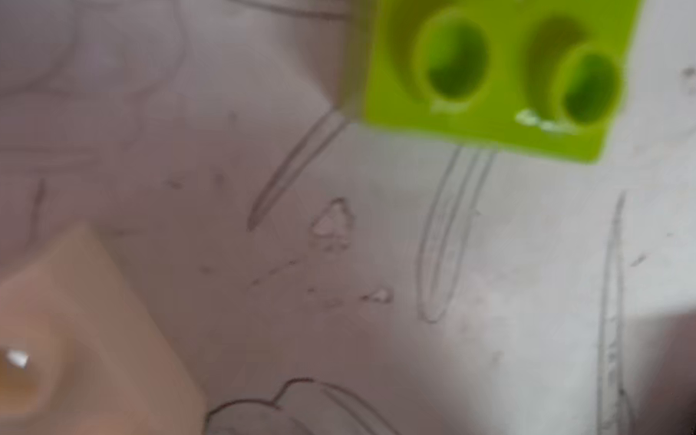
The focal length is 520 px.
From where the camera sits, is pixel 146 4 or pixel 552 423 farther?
pixel 552 423

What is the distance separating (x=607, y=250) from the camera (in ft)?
0.298

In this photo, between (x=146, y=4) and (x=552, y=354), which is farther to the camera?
(x=552, y=354)

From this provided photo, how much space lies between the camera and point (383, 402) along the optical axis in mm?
90

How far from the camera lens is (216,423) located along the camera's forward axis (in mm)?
86

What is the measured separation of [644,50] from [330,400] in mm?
75

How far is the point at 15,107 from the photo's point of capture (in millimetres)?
72

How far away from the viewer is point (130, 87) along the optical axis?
7.4 cm

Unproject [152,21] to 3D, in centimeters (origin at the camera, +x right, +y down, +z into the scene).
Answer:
(-2.4, -2.2, 7.3)

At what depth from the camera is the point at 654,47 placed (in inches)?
3.30

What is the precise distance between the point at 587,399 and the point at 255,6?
0.290ft

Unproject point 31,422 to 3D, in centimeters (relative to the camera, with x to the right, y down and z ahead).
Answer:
(-3.6, 2.2, 5.9)

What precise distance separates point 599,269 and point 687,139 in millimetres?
26

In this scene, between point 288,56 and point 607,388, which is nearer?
point 288,56

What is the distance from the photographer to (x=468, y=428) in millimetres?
94

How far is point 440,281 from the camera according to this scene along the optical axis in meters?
0.087

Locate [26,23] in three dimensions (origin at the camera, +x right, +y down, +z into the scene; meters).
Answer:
(-0.038, -0.021, 0.071)

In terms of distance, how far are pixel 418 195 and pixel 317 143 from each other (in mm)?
17

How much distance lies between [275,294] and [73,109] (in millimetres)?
35

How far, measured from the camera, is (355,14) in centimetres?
7.6

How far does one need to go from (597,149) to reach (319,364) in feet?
0.173
